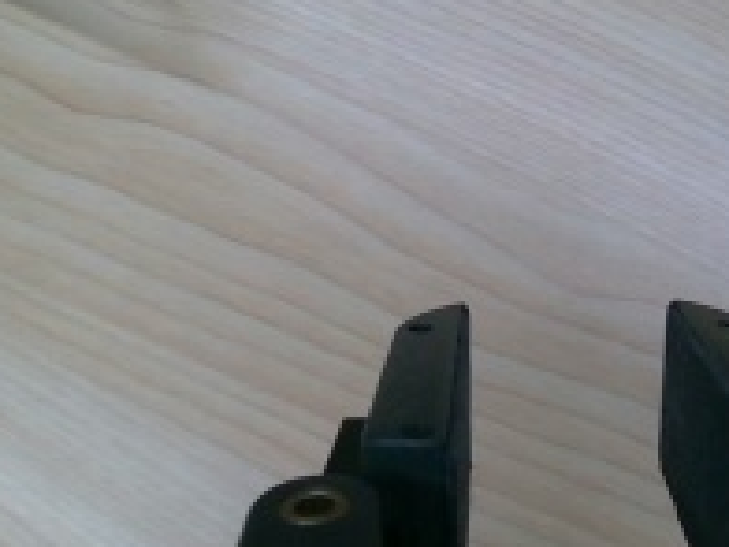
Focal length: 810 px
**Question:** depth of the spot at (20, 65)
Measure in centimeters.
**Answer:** 22 centimeters

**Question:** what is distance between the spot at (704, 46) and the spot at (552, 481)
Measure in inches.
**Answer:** 4 inches

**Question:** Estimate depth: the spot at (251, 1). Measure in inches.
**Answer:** 8 inches

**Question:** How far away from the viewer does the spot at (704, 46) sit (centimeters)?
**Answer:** 19 centimeters

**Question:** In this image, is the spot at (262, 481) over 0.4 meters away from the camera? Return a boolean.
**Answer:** false

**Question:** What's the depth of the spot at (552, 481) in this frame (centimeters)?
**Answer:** 17 centimeters

